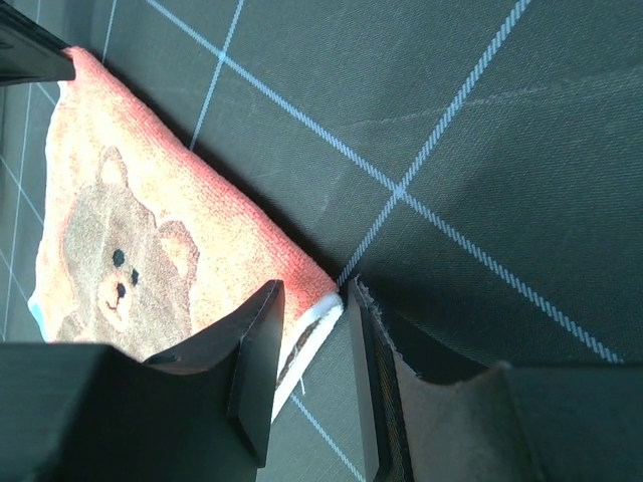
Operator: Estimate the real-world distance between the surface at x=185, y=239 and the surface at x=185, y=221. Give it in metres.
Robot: ~0.009 m.
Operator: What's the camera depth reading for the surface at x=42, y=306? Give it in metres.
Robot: ~0.330 m.
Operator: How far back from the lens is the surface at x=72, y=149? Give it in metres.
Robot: ~0.266 m.
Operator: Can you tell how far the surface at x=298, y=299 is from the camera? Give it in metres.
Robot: ~0.156 m.
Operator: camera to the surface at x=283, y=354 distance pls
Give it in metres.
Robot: ~0.165 m.
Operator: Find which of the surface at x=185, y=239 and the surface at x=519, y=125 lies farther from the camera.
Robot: The surface at x=185, y=239.
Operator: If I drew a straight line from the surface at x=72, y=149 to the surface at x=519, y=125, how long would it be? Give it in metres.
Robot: ~0.276 m.
